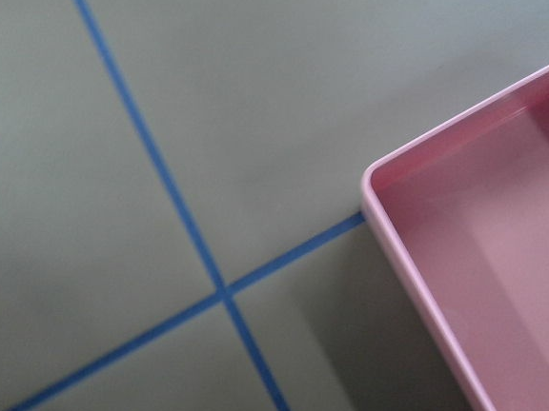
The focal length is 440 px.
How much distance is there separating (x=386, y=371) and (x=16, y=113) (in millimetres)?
409

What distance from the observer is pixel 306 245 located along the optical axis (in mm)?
384

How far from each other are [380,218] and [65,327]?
29.2 centimetres

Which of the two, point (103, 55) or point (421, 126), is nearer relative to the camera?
point (421, 126)

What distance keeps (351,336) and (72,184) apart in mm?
283

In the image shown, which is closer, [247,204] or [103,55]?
[247,204]

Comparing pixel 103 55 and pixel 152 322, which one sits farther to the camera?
pixel 103 55

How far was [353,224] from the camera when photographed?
0.384 metres

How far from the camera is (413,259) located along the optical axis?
37.2 centimetres

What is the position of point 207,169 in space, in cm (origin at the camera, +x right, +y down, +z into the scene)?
(-6.0, -3.2, 39.9)

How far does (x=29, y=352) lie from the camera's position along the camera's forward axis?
39.1cm

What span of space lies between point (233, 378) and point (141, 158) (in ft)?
0.692

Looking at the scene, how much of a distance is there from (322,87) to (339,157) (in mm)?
66

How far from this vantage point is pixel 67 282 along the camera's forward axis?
1.300 feet

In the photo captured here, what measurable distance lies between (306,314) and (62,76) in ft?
1.038

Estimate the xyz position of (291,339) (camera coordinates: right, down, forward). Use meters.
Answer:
(0.014, 0.114, 0.376)

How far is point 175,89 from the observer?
41.0 cm

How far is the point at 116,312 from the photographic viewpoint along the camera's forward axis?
0.390 metres

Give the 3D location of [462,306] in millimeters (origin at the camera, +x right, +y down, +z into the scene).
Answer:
(156, 84, 365)

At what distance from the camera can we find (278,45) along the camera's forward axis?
408mm

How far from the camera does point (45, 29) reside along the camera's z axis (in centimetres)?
42.8
